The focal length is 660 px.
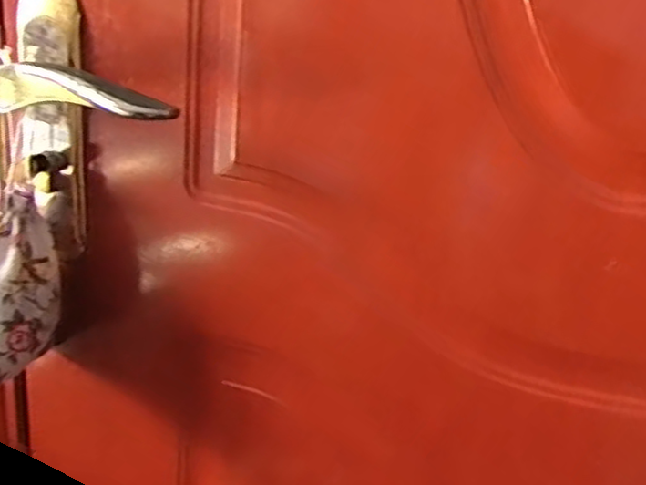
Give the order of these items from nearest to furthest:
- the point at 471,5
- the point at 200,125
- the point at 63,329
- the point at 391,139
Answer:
the point at 471,5, the point at 391,139, the point at 200,125, the point at 63,329

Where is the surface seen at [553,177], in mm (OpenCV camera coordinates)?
(128, -36, 362)

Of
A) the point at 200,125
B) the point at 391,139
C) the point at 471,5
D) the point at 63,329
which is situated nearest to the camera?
the point at 471,5

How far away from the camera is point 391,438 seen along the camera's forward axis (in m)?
0.45

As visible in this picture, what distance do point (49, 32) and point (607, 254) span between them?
0.37m

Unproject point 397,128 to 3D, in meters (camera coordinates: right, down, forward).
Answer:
(0.044, -0.067, 0.384)

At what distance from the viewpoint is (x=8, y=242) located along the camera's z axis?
434mm

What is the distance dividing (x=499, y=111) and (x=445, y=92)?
0.03 meters

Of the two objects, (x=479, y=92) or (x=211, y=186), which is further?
(x=211, y=186)

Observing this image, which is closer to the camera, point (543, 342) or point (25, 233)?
point (543, 342)

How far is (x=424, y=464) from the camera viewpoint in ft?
1.44

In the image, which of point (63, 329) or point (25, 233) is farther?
point (63, 329)

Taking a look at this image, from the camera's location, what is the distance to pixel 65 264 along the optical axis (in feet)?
1.60

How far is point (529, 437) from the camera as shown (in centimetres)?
40.7

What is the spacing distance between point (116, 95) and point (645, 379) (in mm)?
345

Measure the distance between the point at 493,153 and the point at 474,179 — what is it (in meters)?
0.02

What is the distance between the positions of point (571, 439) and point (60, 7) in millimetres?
422

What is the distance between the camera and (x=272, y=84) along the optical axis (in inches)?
15.72

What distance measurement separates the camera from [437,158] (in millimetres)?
383

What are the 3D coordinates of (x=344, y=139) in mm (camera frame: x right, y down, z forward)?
(13, -62, 398)

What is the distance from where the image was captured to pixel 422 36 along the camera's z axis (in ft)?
1.20

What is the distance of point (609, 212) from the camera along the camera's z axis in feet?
1.17

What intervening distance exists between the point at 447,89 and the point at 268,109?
11.0 centimetres
